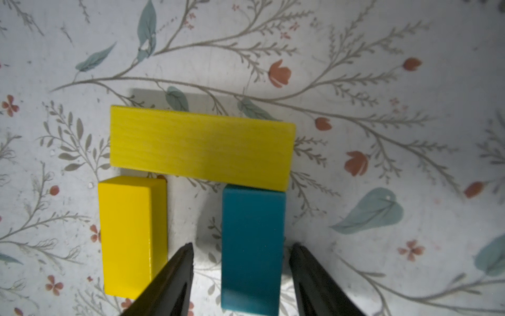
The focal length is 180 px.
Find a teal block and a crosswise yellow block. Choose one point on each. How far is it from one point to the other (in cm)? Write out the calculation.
Teal block: pixel (252, 246), depth ≈ 8.4 cm
Crosswise yellow block: pixel (202, 144), depth ≈ 8.2 cm
Offset in the image plane ≈ 5.1 cm
Depth offset = 8.4 - 8.2 = 0.2 cm
Straight-line distance = √(offset in the image plane² + depth offset²) = √(5.1² + 0.2²) = 5.1 cm
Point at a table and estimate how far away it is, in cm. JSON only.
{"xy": [382, 81], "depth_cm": 8.2}
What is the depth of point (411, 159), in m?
0.084
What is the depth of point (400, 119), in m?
0.082
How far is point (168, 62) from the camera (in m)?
0.094
